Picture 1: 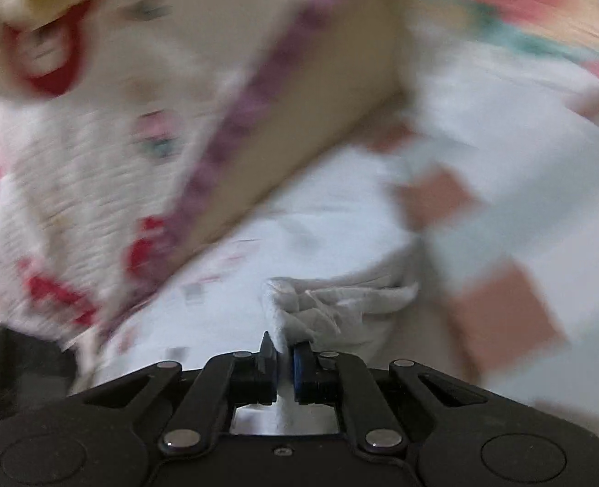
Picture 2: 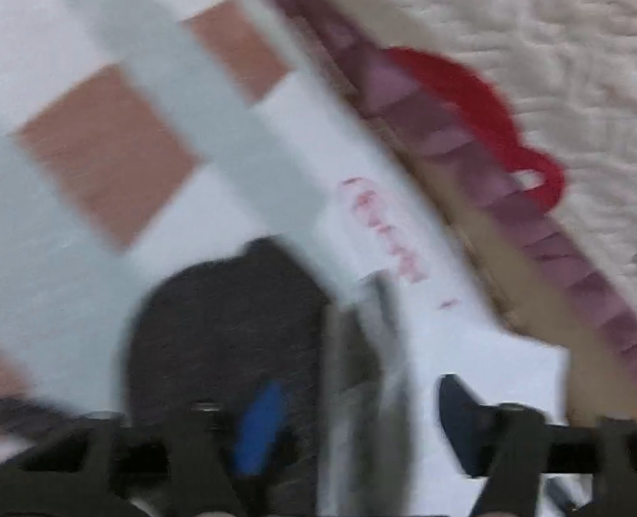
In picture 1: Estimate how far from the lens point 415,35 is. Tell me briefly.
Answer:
Roughly 344 millimetres from the viewpoint.
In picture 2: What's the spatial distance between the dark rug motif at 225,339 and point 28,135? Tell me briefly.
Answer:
The distance is about 114 millimetres.
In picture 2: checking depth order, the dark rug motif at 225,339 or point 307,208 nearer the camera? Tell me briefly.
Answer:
It's the dark rug motif at 225,339.
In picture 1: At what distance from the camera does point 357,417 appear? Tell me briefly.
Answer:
That's 63 millimetres.
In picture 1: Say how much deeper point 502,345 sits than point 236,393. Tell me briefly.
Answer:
About 74 millimetres.
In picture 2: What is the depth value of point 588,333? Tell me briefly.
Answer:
It's 465 millimetres away.
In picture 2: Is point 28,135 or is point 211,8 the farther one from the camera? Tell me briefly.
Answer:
Point 211,8, it's more distant.
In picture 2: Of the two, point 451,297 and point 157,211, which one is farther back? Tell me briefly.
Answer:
The more distant is point 451,297.
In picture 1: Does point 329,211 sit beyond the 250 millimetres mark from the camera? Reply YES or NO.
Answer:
YES
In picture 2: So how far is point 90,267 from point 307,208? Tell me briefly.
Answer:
Somewhere around 138 millimetres.
